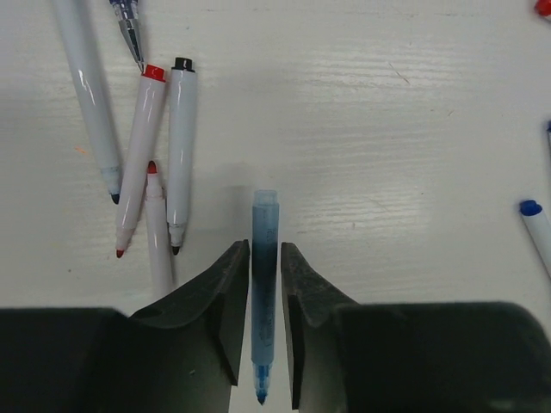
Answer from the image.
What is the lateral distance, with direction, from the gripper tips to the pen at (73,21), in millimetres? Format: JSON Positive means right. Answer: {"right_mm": -72}
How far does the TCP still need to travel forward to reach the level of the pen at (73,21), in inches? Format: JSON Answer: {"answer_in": 2.2}
